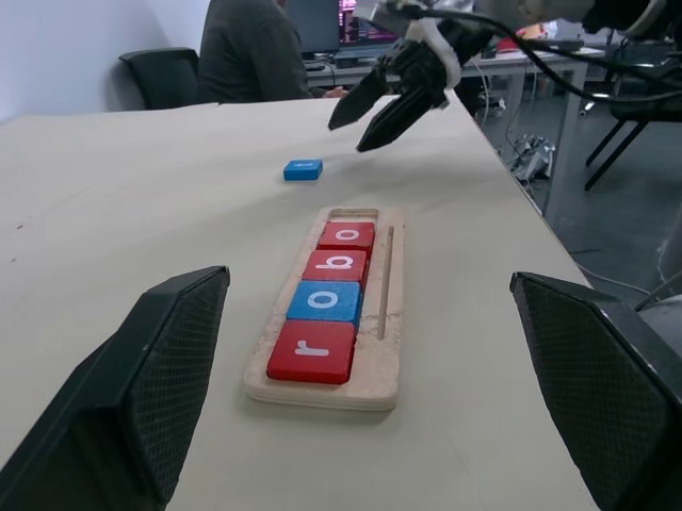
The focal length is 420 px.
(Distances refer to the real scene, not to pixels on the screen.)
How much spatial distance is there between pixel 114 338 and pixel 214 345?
32 mm

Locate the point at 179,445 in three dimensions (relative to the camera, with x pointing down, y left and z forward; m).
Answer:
(0.032, 0.028, 0.072)

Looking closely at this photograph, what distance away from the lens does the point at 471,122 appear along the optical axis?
49.5 centimetres

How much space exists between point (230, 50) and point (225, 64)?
0.108 feet

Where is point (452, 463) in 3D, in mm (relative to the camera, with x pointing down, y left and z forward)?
(62, -34, 127)

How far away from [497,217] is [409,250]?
7.6 cm

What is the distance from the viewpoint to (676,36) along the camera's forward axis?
332 millimetres

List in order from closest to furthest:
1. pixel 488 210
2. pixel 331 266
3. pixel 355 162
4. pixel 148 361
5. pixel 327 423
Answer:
pixel 148 361
pixel 327 423
pixel 331 266
pixel 488 210
pixel 355 162

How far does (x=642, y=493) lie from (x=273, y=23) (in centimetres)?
105.7

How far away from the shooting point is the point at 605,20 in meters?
0.324

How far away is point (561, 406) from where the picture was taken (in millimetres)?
80

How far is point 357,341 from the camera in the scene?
170 millimetres

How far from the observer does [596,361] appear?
0.227 ft

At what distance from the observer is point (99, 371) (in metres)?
0.059

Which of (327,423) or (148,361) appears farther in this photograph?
(327,423)

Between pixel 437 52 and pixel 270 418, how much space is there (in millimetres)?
299

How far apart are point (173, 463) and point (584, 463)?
71mm

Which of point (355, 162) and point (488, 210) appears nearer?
point (488, 210)

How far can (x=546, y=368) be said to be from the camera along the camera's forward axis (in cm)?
8.6

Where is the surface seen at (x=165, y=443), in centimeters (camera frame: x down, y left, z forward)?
(2.9, 2.8, 6.6)

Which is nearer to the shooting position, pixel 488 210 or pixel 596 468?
pixel 596 468

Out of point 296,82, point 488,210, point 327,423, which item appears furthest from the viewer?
point 296,82

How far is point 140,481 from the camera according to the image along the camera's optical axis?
61 mm
